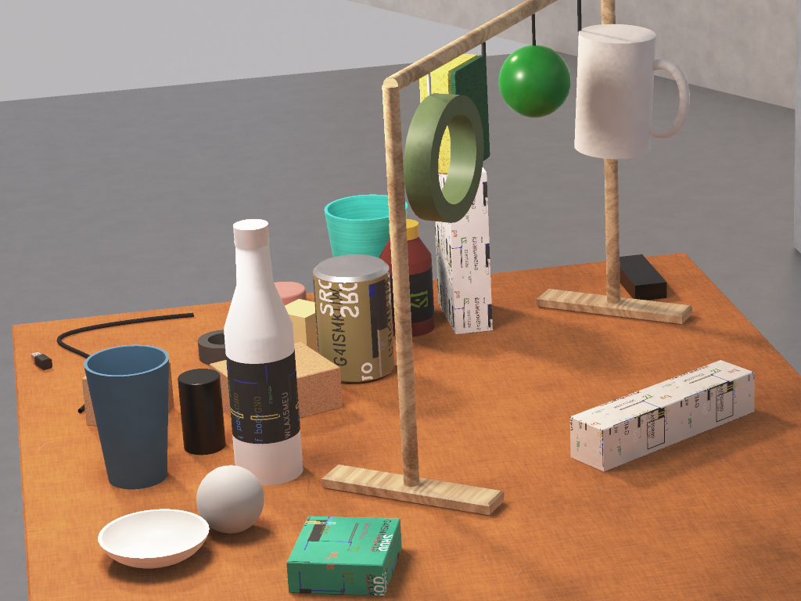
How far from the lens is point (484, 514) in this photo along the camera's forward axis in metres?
1.922

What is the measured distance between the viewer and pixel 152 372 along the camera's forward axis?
196.9 centimetres

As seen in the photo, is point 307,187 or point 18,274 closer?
point 18,274

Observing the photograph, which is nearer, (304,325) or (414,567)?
(414,567)

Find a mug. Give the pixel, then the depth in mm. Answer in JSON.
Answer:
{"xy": [620, 91], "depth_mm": 2165}

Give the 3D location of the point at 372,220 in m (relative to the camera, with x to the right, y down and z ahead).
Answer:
(-0.028, -0.082, 2.326)

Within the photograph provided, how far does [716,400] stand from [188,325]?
1.985 ft

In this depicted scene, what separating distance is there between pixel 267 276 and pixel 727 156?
3.957 meters

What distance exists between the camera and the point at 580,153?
5867mm

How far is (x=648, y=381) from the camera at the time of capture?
2182 mm

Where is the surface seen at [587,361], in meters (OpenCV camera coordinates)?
(0.183, 0.060, 2.237)

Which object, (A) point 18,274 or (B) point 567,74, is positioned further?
(A) point 18,274

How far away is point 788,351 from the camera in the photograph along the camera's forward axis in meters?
4.522

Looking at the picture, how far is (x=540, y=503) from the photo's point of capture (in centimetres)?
194.0

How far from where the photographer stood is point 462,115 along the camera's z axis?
6.308 ft

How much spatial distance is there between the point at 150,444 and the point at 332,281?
0.277 meters

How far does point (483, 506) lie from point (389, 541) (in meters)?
0.125

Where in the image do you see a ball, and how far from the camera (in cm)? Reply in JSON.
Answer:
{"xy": [534, 80], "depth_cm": 207.3}

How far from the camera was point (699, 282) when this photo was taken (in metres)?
2.434
